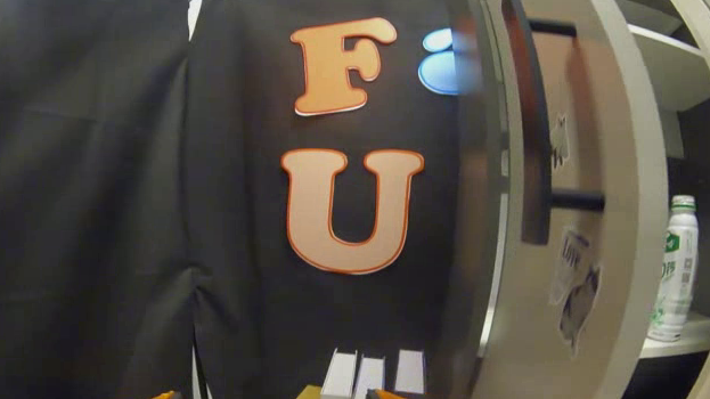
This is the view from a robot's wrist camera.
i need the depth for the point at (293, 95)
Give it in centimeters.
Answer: ~90.8 centimeters
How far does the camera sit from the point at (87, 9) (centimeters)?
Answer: ~55.0 centimeters
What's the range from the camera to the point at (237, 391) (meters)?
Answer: ~0.841 meters
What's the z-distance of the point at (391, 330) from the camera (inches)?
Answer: ~32.1 inches
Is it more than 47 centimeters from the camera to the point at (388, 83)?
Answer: Yes
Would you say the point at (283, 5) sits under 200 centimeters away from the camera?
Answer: Yes
